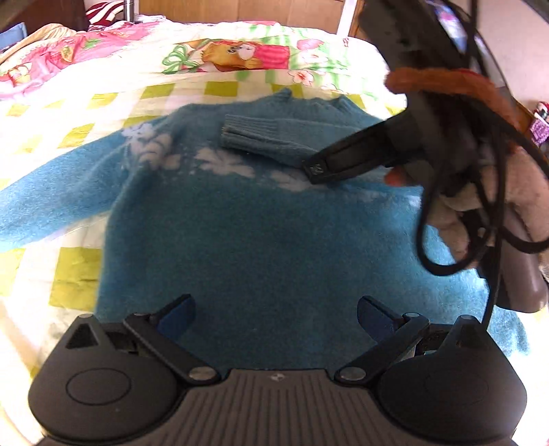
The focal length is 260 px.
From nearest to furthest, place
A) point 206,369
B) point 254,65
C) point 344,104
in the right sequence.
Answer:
point 206,369, point 344,104, point 254,65

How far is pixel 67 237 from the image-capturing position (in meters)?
0.171

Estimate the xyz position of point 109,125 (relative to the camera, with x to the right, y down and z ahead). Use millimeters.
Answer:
(-233, -157, 275)

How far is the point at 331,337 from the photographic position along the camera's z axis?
15.3 centimetres

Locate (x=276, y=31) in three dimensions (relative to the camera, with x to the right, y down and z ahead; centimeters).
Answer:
(-0.3, -65.9, 62.0)

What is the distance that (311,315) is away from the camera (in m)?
0.160

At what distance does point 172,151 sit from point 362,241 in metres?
0.183

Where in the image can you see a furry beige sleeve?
[515, 192]

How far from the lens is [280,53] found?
432 mm

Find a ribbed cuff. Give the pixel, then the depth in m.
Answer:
(261, 137), 0.225 m

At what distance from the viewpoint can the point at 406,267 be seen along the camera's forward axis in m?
0.198

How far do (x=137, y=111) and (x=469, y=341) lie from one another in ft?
1.373

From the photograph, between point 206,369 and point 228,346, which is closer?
point 206,369

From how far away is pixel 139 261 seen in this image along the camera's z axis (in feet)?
0.525

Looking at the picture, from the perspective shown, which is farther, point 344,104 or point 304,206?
point 344,104

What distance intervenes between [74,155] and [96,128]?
8.1 centimetres

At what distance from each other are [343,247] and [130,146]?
207mm

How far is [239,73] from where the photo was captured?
0.381 m

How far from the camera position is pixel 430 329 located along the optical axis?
0.273ft
